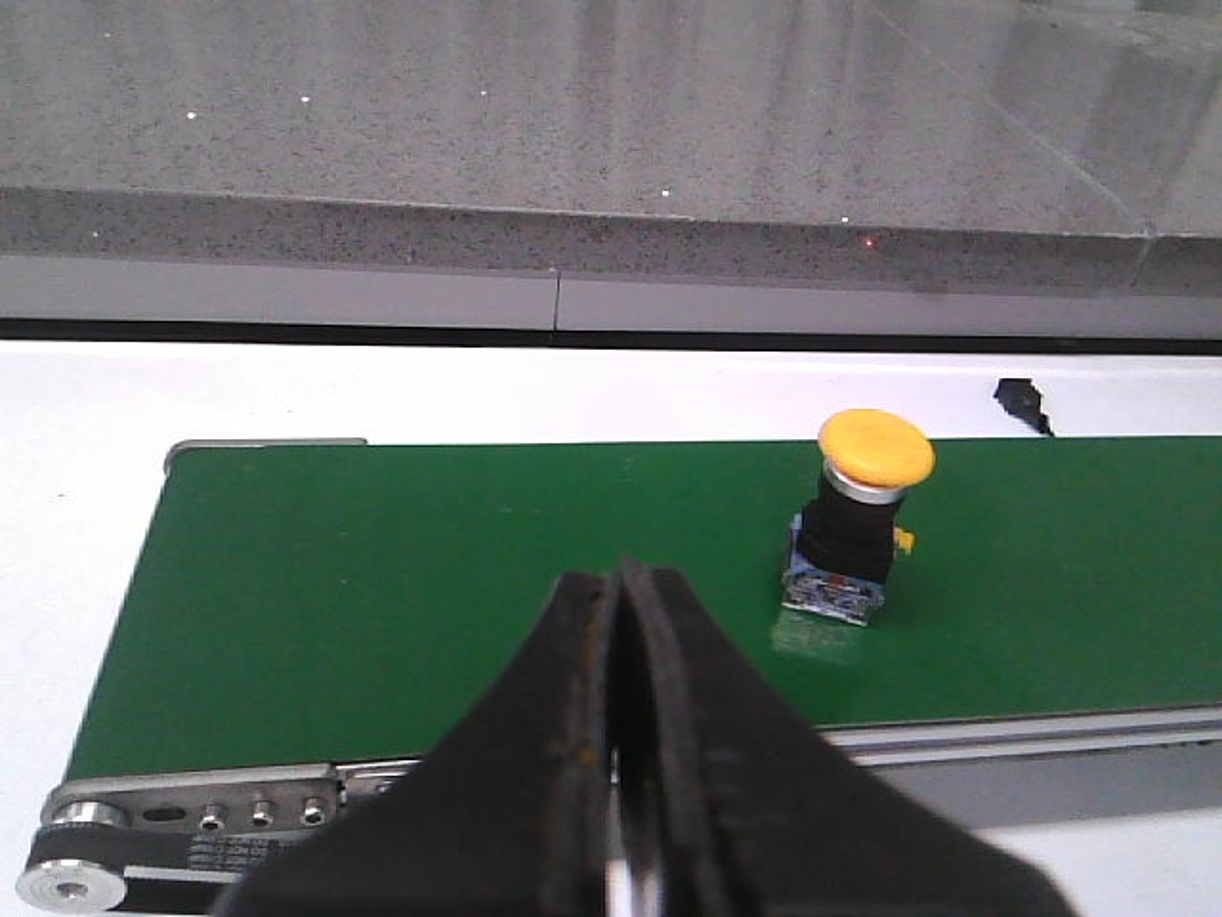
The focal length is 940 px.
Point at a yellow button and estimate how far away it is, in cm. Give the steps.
Position in the image: (875, 447)
Edges: (821, 429), (933, 467)
Size in the image = √((933 - 821)² + (467 - 429)²) = 118 px
Real size ≈ 3.9 cm
Depth = focal length × real size / size in the image = 940 × 3.9 / 118 = 31.1 cm
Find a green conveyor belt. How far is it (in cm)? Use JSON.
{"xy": [329, 597], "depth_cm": 33.6}
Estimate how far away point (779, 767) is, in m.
0.069
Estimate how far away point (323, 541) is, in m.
0.356
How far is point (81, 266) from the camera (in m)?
0.538
